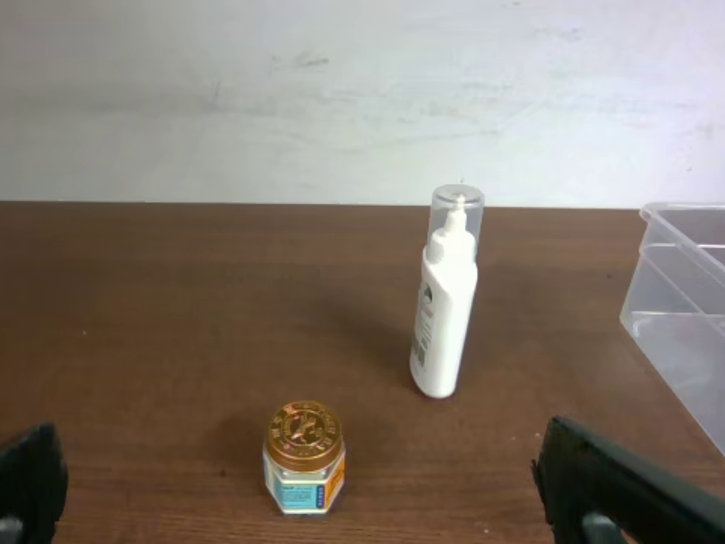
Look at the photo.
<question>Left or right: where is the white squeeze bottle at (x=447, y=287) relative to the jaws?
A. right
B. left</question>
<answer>A</answer>
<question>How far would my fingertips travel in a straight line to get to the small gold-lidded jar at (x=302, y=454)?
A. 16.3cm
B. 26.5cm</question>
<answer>A</answer>
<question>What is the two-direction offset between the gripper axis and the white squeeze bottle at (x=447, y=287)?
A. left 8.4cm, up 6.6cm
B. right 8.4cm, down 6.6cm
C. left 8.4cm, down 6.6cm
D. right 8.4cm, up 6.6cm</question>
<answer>B</answer>
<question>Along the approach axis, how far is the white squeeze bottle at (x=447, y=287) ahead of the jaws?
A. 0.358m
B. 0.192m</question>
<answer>B</answer>
